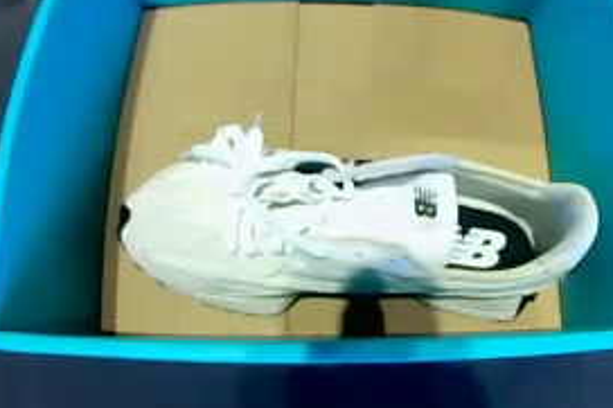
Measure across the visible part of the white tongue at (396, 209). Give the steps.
True size: about 5.7 cm
Endpoints: (352, 197), (456, 227)
Size in pixels = sqrt((456 - 352)^2 + (227 - 197)^2) = 108 px
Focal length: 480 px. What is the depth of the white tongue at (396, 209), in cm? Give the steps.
Depth = focal length * true size / size in pixels = 480 * 5.7 / 108 = 25.3 cm
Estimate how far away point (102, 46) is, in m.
0.284
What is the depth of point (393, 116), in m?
0.359
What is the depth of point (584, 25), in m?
0.294
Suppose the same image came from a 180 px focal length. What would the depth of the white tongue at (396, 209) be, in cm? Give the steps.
Depth = focal length * true size / size in pixels = 180 * 5.7 / 108 = 9.5 cm
